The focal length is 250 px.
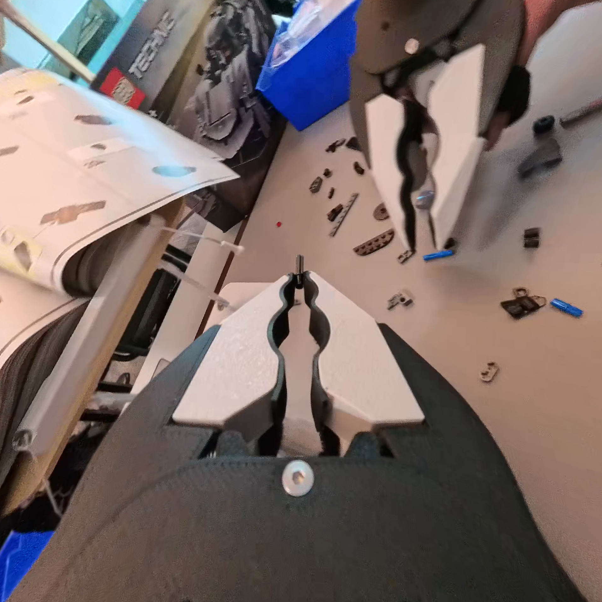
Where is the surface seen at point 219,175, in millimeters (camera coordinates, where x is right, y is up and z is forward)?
(-91, 138, 280)

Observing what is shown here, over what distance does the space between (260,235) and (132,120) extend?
0.214 m

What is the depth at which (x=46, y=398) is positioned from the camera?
18.7 centimetres

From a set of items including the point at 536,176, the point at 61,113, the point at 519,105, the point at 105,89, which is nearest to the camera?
the point at 519,105

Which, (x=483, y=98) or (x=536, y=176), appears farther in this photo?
(x=536, y=176)

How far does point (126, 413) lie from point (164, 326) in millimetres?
525

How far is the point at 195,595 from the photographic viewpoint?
0.037 metres

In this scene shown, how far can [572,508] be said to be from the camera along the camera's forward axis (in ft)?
0.445

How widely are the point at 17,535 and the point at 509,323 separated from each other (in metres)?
0.608

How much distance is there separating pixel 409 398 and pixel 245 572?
5.0cm

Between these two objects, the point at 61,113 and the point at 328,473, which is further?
the point at 61,113

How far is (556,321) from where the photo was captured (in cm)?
16.8

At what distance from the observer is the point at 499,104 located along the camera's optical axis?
133 millimetres

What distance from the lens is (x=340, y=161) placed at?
0.379 metres

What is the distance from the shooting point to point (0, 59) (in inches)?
165.72

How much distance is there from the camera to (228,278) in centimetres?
44.9

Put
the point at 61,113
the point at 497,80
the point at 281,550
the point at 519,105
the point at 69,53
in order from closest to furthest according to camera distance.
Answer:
the point at 281,550 < the point at 497,80 < the point at 519,105 < the point at 61,113 < the point at 69,53

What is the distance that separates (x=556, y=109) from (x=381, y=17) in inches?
7.32

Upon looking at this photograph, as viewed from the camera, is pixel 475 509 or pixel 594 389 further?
pixel 594 389

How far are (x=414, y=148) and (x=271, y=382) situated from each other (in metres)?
0.196

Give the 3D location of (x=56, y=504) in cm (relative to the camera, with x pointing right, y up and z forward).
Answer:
(-131.5, -108.8, 135.2)

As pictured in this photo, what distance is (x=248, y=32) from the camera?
46.0cm

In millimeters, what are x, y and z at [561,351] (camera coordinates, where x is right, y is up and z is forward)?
(164, -32, 162)
